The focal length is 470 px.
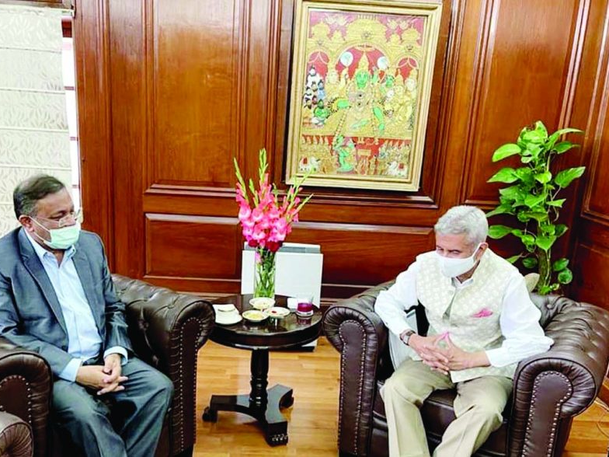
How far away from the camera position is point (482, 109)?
3.05 m

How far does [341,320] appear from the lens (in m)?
1.89

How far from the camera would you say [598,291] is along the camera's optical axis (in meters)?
2.91

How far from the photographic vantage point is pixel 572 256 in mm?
3203

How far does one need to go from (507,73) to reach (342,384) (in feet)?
7.37

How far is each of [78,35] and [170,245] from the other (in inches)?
55.7

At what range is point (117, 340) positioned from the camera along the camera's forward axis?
5.62ft

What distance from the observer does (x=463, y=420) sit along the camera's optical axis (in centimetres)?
164

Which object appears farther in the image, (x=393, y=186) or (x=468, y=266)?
(x=393, y=186)

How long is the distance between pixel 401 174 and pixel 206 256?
1411 mm

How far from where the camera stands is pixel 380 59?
2970mm

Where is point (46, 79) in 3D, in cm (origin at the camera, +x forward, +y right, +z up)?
(291, -162, 93)

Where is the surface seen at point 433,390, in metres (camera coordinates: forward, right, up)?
(1.80, 0.48, -0.61)

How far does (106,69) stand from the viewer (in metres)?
2.90

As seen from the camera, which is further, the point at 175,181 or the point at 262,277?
the point at 175,181

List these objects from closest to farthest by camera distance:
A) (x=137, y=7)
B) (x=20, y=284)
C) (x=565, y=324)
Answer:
(x=20, y=284) < (x=565, y=324) < (x=137, y=7)

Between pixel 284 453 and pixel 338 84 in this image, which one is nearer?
pixel 284 453

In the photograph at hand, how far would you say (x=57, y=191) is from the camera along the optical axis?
5.21 ft

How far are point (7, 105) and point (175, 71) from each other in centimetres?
107

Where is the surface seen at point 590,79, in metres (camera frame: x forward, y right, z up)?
(2.97, 1.75, 0.91)

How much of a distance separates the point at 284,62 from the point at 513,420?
7.59ft

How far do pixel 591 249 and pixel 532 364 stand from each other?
69.1 inches

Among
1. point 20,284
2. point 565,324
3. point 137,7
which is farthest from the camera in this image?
point 137,7
